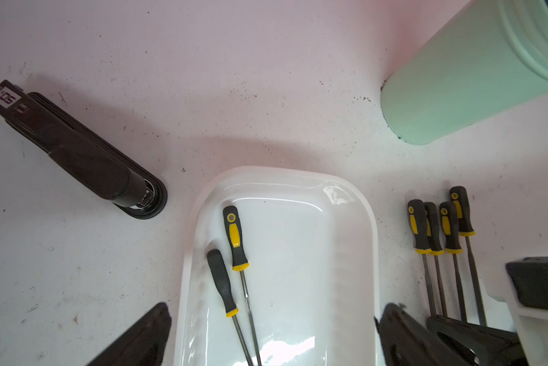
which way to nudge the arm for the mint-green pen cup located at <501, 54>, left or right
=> right
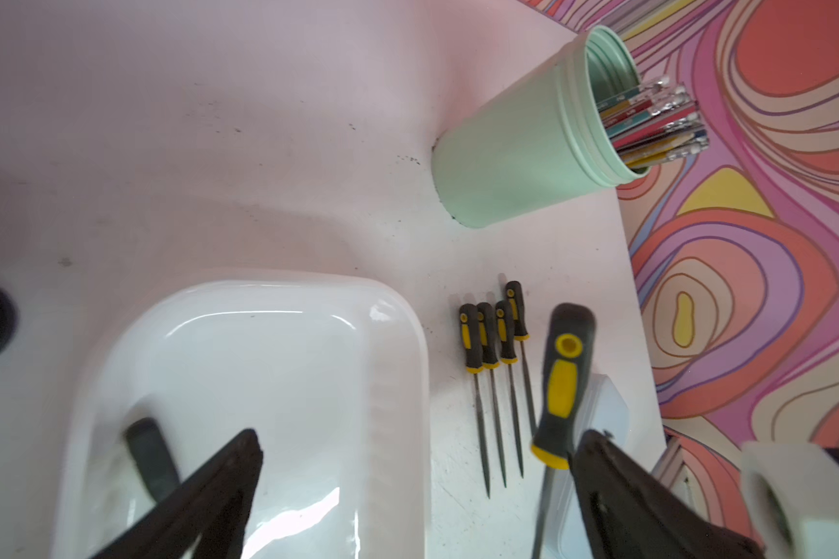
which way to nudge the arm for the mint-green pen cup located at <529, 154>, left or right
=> right
